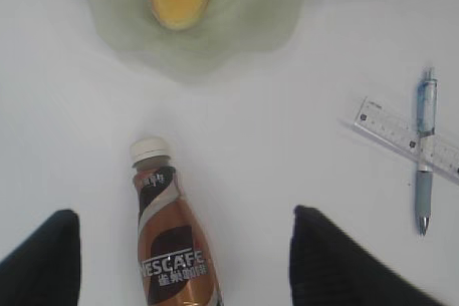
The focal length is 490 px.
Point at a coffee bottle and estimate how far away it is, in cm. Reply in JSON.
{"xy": [176, 267], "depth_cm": 37.0}
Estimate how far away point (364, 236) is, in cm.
43.4
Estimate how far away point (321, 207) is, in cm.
43.7
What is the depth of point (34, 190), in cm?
43.3
